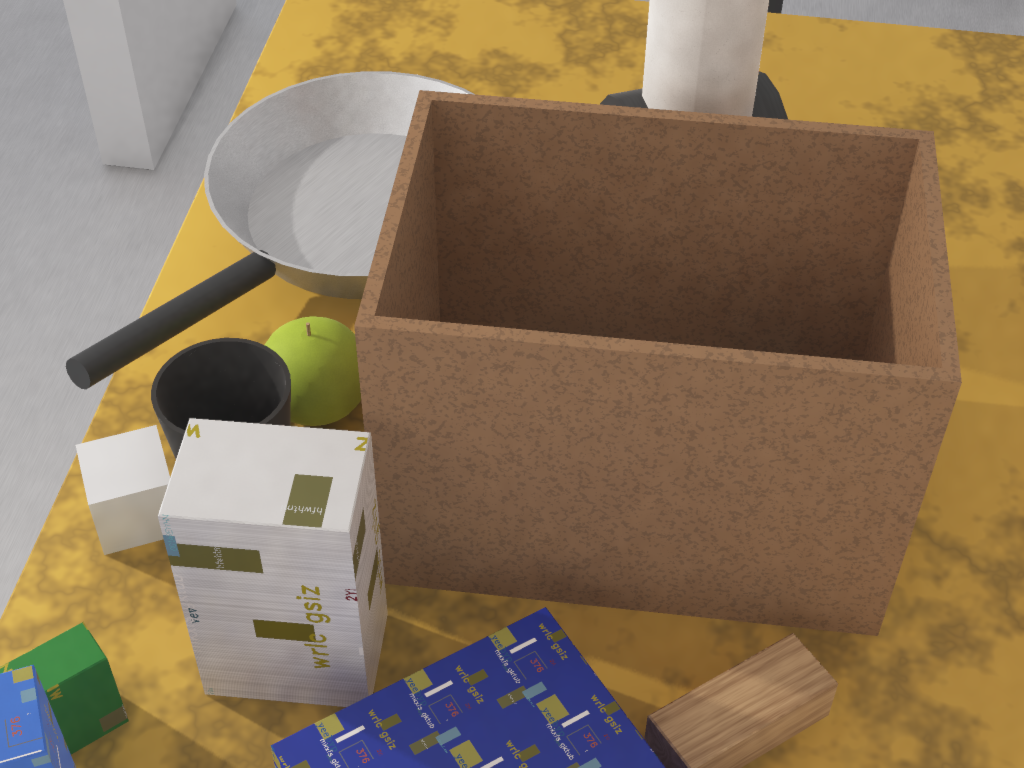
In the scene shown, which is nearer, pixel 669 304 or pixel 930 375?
pixel 930 375

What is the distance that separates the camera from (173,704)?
85.7cm

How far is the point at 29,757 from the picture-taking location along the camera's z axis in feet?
2.064

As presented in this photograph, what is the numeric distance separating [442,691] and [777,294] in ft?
1.129

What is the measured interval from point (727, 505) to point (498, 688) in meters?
0.159

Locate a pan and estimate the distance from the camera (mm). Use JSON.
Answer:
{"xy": [289, 201], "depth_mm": 1153}

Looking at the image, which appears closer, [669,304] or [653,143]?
[653,143]

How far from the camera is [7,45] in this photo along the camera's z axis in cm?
272.6

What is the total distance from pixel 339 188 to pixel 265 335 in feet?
0.531

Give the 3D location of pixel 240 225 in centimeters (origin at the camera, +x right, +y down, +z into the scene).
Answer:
(-20.1, -11.8, 111.6)

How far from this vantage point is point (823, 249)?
0.930m

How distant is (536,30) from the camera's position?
1.319m

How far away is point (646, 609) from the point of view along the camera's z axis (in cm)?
90.1

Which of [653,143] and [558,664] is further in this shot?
[653,143]

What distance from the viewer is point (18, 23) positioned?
109.19 inches

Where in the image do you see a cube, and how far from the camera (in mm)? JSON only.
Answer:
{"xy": [125, 487], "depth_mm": 901}

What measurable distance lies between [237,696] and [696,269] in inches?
15.10

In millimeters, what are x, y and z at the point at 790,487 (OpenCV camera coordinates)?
(149, 55, 804)

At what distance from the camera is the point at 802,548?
0.840 m
